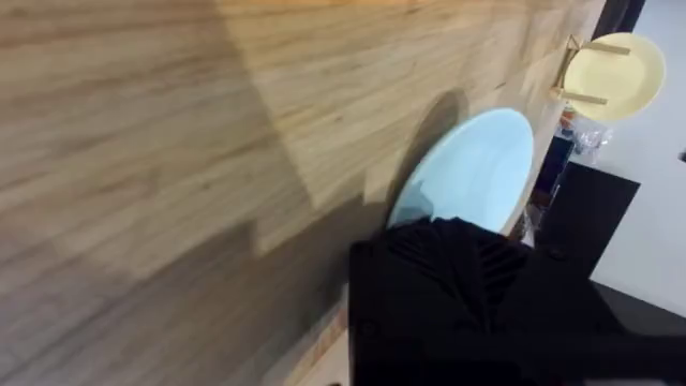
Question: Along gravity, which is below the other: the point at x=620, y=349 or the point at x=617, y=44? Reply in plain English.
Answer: The one that's lower is the point at x=617, y=44.

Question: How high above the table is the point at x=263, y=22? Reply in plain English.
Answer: Measured up from the table, the point at x=263, y=22 is at 0.0 inches.

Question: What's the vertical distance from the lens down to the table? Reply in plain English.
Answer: The lens's height over the table is 2.5 inches.

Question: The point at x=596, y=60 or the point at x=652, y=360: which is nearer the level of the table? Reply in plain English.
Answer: The one that's lower is the point at x=596, y=60.

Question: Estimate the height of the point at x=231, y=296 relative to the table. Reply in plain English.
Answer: The point at x=231, y=296 is 0.0 inches above the table.

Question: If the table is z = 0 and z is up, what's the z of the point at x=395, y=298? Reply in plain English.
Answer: Relative to the table, the height of the point at x=395, y=298 is 1.5 inches.

